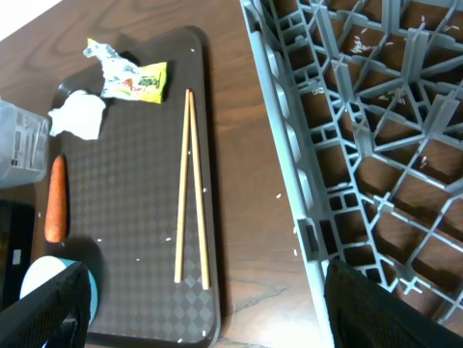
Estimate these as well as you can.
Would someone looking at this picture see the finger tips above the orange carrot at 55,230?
no
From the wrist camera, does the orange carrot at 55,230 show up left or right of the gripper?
left
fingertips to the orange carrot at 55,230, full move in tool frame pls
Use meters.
left: 0.232 m; down: 0.199 m; forward: 0.312 m
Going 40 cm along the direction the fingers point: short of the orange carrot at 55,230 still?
no
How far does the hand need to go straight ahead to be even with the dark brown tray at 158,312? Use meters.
0.202 m
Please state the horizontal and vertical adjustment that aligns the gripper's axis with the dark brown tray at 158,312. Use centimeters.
left: 6.4 cm; down: 24.1 cm
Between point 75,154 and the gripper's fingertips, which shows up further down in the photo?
the gripper's fingertips
